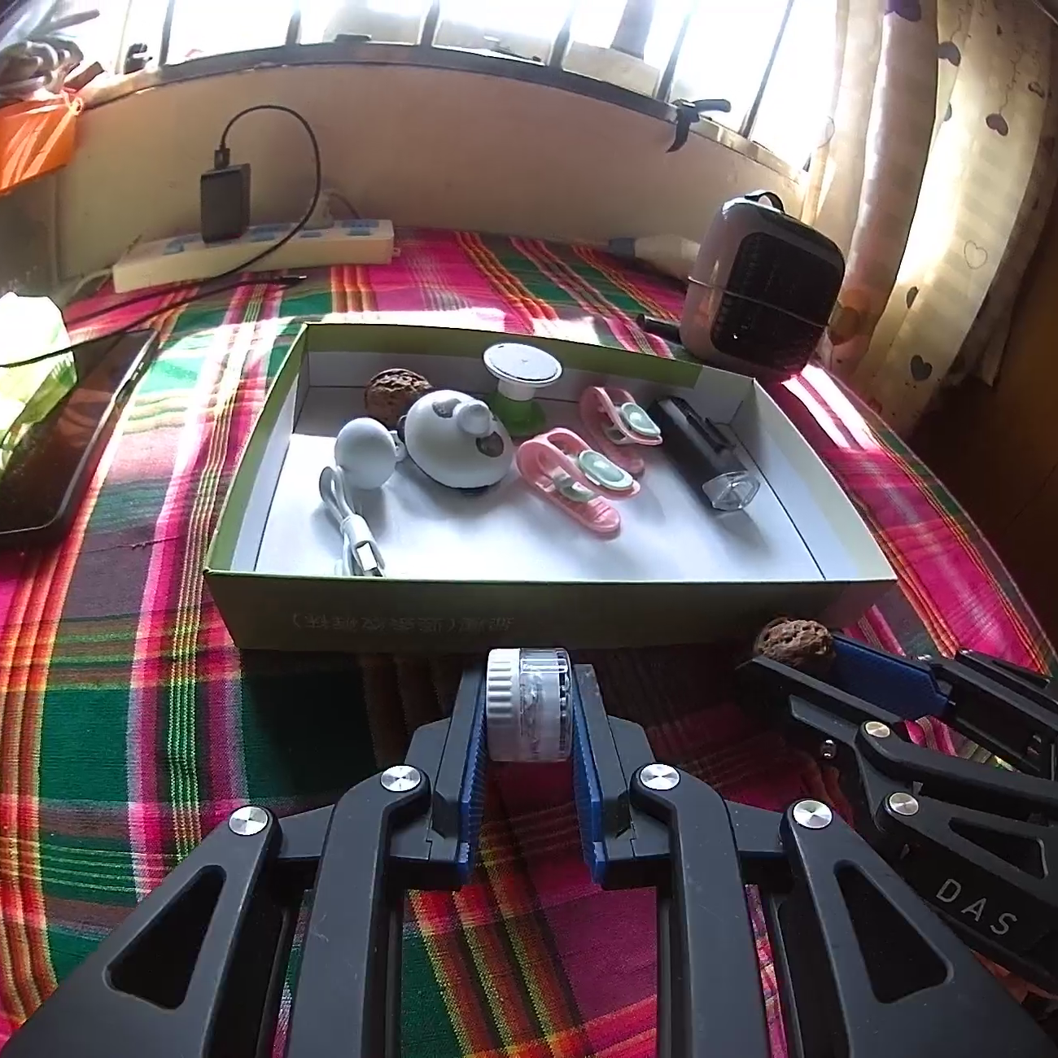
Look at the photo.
Prompt: I need to know which is nearer the camera, the green-based suction stand at pixel (521, 383) or the open cardboard box at pixel (527, 615).
A. the open cardboard box
B. the green-based suction stand
Response: A

Prompt: I want to know how far the white round gadget at pixel (458, 440) is from the camera.
A. 0.184 meters
B. 0.113 meters
Response: A

Prompt: Given the small heater at pixel (763, 294) and the white lid at pixel (529, 701), return the one closer to the camera.
A. the white lid
B. the small heater
Response: A

Prompt: Ignore everything else; how wide is the white lid at pixel (529, 701) in meters?
Response: 0.019 meters

Prompt: The black lamp at pixel (706, 452) is how far from the camera?
A. 0.216 meters
B. 0.313 meters
C. 0.658 meters
D. 0.454 meters
Response: A

